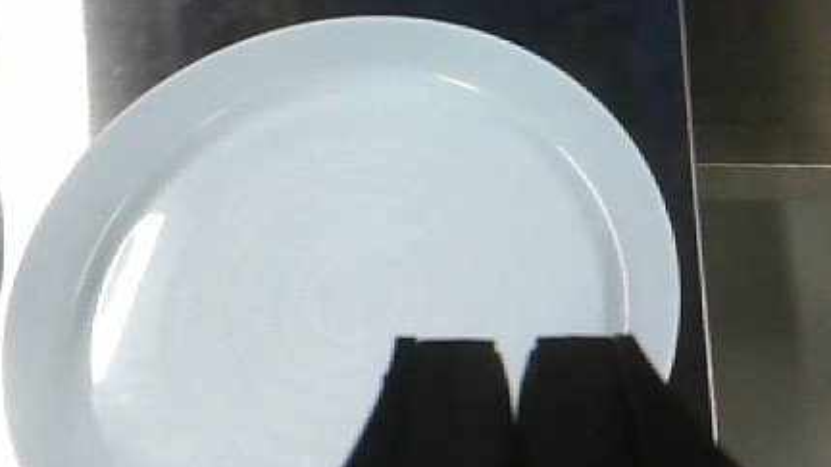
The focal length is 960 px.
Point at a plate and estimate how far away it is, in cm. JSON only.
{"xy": [341, 187], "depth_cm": 29.8}
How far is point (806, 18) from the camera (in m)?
0.866
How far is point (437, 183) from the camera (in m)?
0.297
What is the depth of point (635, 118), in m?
0.313
